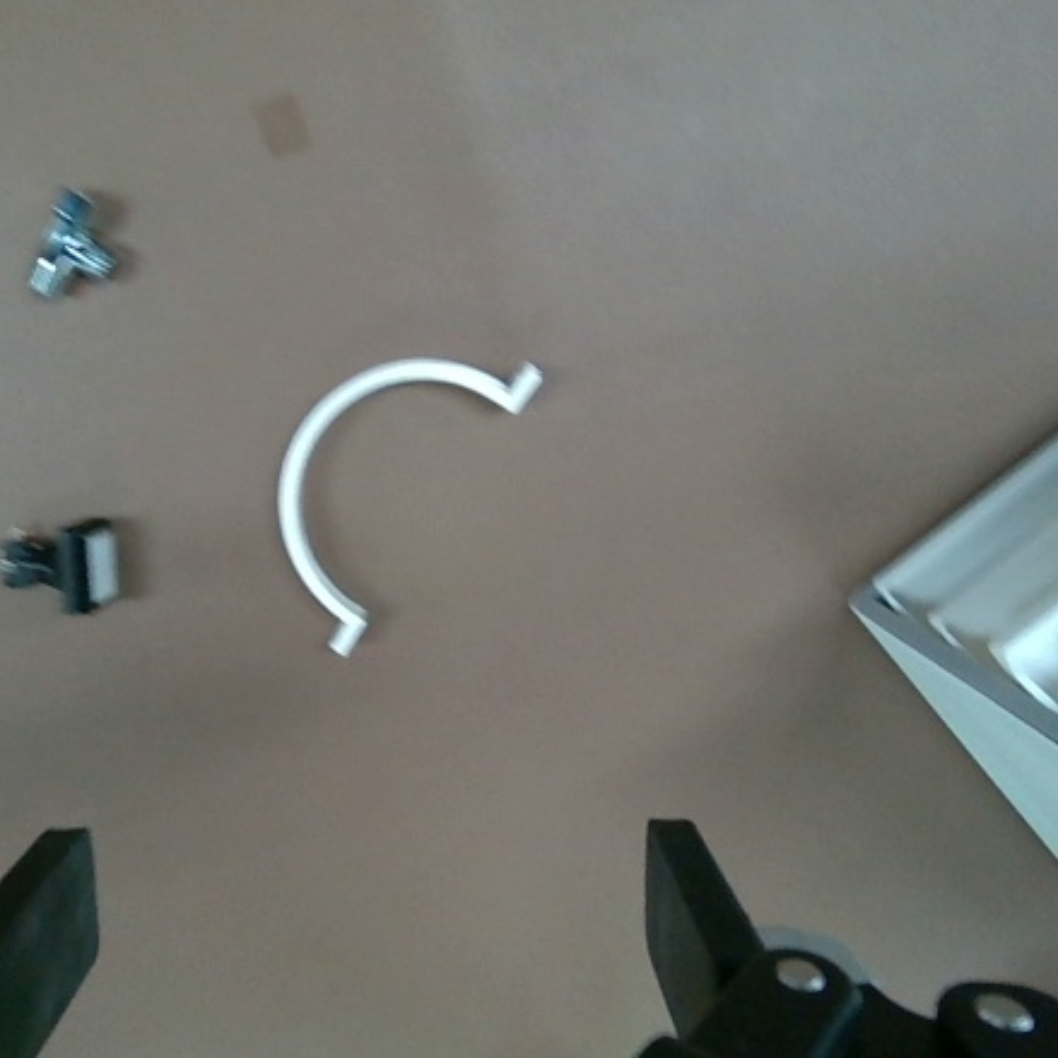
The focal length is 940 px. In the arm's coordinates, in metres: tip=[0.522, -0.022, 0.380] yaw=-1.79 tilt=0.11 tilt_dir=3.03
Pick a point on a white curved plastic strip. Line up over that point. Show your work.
White curved plastic strip: pixel (295, 488)
Where the gripper would land: (407, 465)
Error right in the image ≈ -0.064 m
Error up in the image ≈ -0.010 m
Image right, in the arm's axes = (cos(yaw), sin(yaw)) = (cos(-1.79), sin(-1.79)) = (-0.217, -0.976)
Image up, in the arm's axes = (-sin(yaw), cos(yaw)) = (0.976, -0.217)
Move = error right × image right + error up × image up = -0.064 × (-0.217, -0.976) + (-0.010) × (0.976, -0.217) = (0.004, 0.065) m
Goal = tip + move = (0.522, -0.022) + (0.004, 0.065) = (0.526, 0.043) m
Length of the move = √(0.004² + 0.065²) = 0.065 m
Lined up before the move (within 0.02 m)? 0.065 ≥ 0.02, so no
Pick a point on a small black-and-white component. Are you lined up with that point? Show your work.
Small black-and-white component: pixel (78, 565)
Where the gripper would land: (407, 465)
Error right in the image ≈ -0.185 m
Error up in the image ≈ -0.048 m
Image right, in the arm's axes = (cos(yaw), sin(yaw)) = (cos(-1.79), sin(-1.79)) = (-0.217, -0.976)
Image up, in the arm's axes = (-sin(yaw), cos(yaw)) = (0.976, -0.217)
Move = error right × image right + error up × image up = -0.185 × (-0.217, -0.976) + (-0.048) × (0.976, -0.217) = (-0.007, 0.191) m
Goal = tip + move = (0.522, -0.022) + (-0.007, 0.191) = (0.515, 0.169) m
Length of the move = √((-0.007)² + 0.191²) = 0.191 m
Lined up (within 0.02 m)? 0.191 ≥ 0.02, so no
